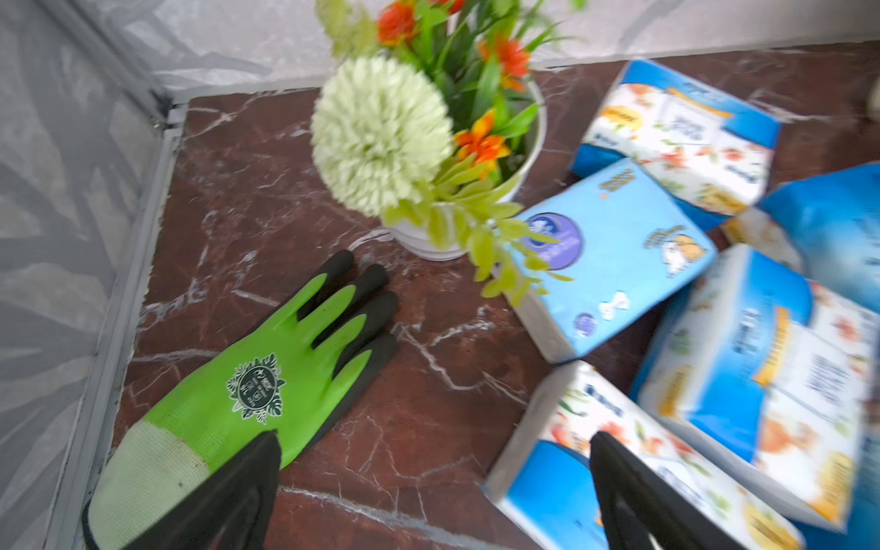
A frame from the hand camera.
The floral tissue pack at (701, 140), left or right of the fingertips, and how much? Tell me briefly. 20.8 centimetres right, roughly.
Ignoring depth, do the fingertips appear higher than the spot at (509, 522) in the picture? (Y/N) Y.
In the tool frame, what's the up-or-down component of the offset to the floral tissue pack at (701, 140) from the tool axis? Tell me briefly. A correction of 6.6 centimetres up.
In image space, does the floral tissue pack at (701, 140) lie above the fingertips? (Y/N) Y.
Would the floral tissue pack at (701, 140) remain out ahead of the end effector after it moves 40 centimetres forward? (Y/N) N
